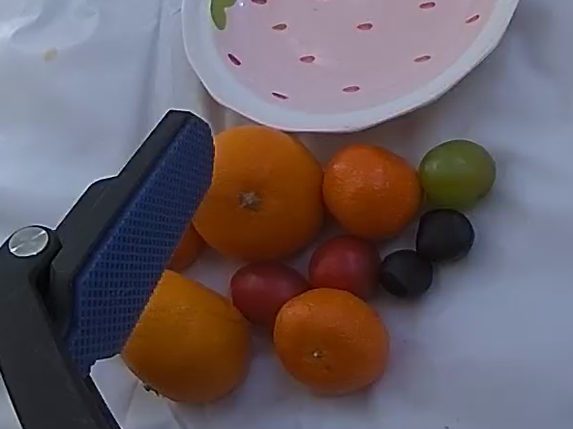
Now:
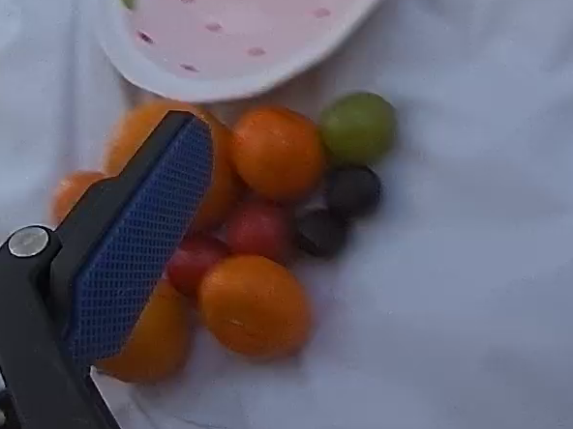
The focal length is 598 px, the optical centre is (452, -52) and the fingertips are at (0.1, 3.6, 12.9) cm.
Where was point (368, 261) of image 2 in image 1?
[451, 306]
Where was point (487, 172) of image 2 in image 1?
out of view
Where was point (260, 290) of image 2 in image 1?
[344, 326]
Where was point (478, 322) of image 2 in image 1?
[560, 372]
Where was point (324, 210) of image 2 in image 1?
[413, 252]
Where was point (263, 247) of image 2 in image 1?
[345, 282]
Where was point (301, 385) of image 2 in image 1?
[368, 421]
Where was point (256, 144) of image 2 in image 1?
[349, 180]
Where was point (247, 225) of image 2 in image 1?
[330, 259]
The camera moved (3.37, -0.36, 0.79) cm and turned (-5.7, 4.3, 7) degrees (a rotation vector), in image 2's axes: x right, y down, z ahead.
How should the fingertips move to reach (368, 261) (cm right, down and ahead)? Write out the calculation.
In image 1: (451, 306)
Lens distortion: too large to triangulate
Depth ≈ 21.6 cm
Right of the camera ≈ -3.4 cm
Down from the camera ≈ 12.7 cm
Offset = (right, down, depth) - fingertips = (-3.4, 12.7, 21.6) - (0.1, 3.6, 12.9) = (-3.5, 9.1, 8.7) cm
Would the fingertips close on that exact spot? no
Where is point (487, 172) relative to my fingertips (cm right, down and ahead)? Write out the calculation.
In image 1: out of view, so can't triangulate
Depth ≈ 22.8 cm
Right of the camera ≈ 1.4 cm
Down from the camera ≈ 9.0 cm
Offset = (right, down, depth) - fingertips = (1.4, 9.0, 22.8) - (0.1, 3.6, 12.9) = (1.3, 5.4, 9.9) cm
Would the fingertips close on that exact spot? no
